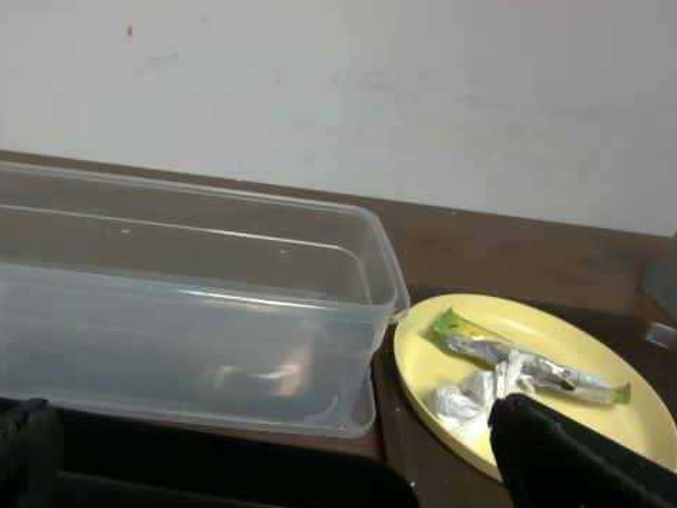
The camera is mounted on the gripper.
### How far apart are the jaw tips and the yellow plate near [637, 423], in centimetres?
33.8 centimetres

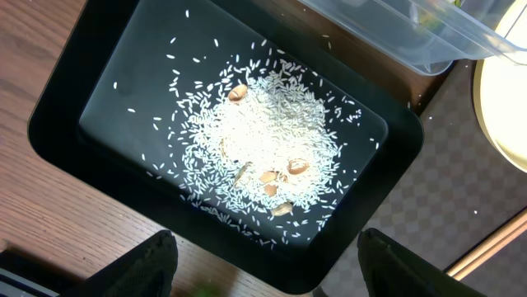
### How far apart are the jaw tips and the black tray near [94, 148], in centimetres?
22.0 centimetres

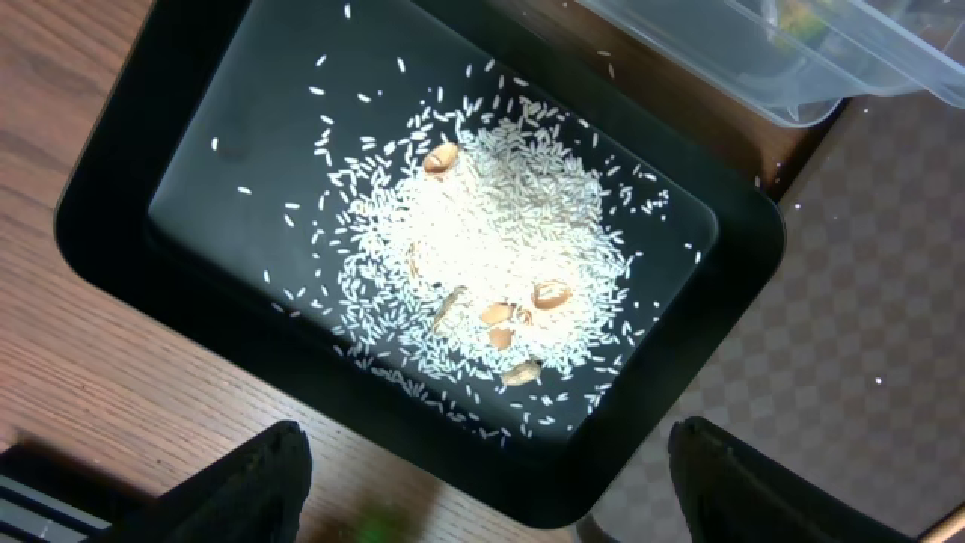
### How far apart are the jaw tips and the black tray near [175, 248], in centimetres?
21.9 centimetres

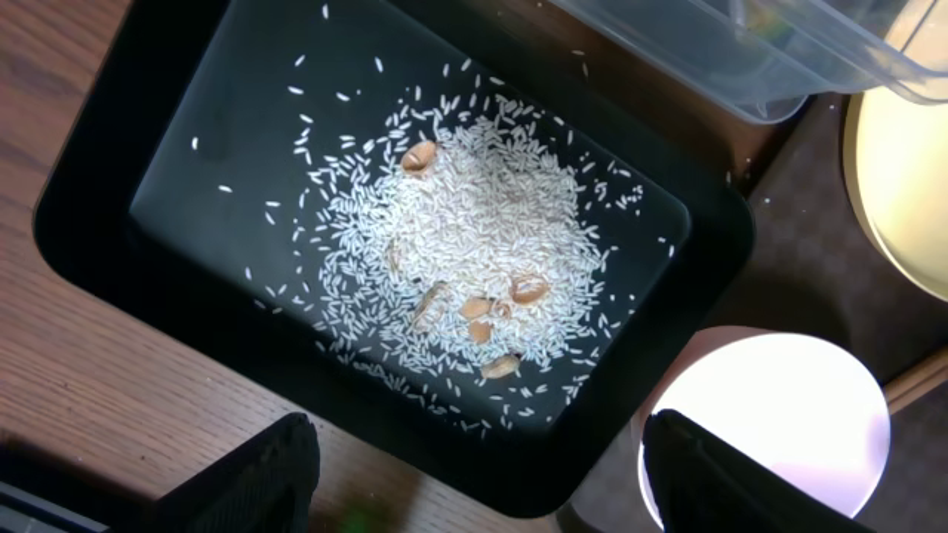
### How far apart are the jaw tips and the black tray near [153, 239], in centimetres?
22.3 centimetres

